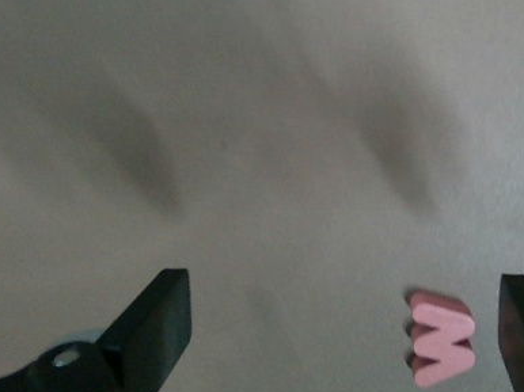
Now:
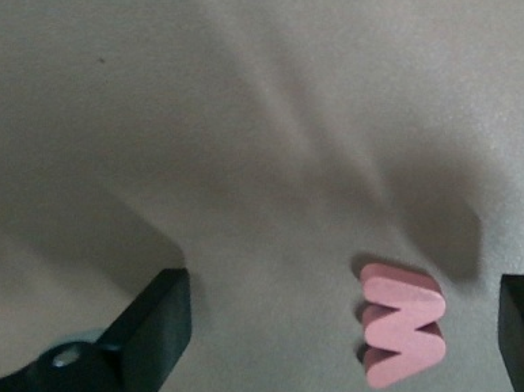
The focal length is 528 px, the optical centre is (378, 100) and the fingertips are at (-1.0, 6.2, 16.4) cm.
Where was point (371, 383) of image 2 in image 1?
[417, 383]
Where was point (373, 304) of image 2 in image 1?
[420, 324]
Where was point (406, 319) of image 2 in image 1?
[444, 336]
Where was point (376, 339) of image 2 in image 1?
[421, 350]
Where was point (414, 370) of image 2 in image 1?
[451, 375]
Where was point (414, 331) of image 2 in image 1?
[451, 345]
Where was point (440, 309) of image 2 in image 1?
[471, 329]
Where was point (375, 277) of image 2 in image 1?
[421, 304]
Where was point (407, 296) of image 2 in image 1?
[446, 318]
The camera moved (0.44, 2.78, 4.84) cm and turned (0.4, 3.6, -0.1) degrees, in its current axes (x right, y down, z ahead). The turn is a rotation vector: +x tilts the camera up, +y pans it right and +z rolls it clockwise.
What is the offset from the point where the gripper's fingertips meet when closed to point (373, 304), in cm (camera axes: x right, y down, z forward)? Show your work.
In image 1: (420, 324)
Lens distortion: small
With the camera's turn undone = (420, 324) rotated by (-0.4, -3.6, 0.1) degrees = (386, 328)
Disparity in y = 328 − 304 = 24 px
Pixels from centre = 328 − 100 = 228 px
Depth = (focal length × move down − pixels from centre × move ahead) ÷ disparity = (528 × 2.78 − 228 × 4.84) ÷ 24 = (1467.84 − 1103.52) ÷ 24 = 364.32 ÷ 24 = 15.2 cm
Right of the camera = (x − centre x) × depth ÷ focal length = (373 − 378) × 15.2 ÷ 528 = -0.1 cm
Down from the camera = (y − centre y) × depth ÷ focal length = (304 − 100) × 15.2 ÷ 528 = 5.9 cm
From the fingertips = (right, down, depth) − fingertips = (-0.1, 5.9, 15.2) − (-1.0, 6.2, 16.4) = (0.9, -0.3, -1.2) cm
Would the fingertips close on that exact spot? yes
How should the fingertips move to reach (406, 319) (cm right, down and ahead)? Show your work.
In image 1: (444, 336)
Lens distortion: small
With the camera's turn undone = (444, 336) rotated by (-0.4, -3.6, 0.1) degrees = (410, 339)
Disparity in y = 339 − 319 = 20 px
Pixels from centre = 339 − 100 = 239 px
Depth = (focal length × move down − pixels from centre × move ahead) ÷ disparity = (528 × 2.78 − 239 × 4.84) ÷ 20 = (1467.84 − 1156.76) ÷ 20 = 311.08 ÷ 20 = 15.6 cm
Right of the camera = (x − centre x) × depth ÷ focal length = (406 − 378) × 15.6 ÷ 528 = 0.8 cm
Down from the camera = (y − centre y) × depth ÷ focal length = (319 − 100) × 15.6 ÷ 528 = 6.5 cm
From the fingertips = (right, down, depth) − fingertips = (0.8, 6.5, 15.6) − (-1.0, 6.2, 16.4) = (1.8, 0.3, -0.8) cm
Would the fingertips close on that exact spot? yes
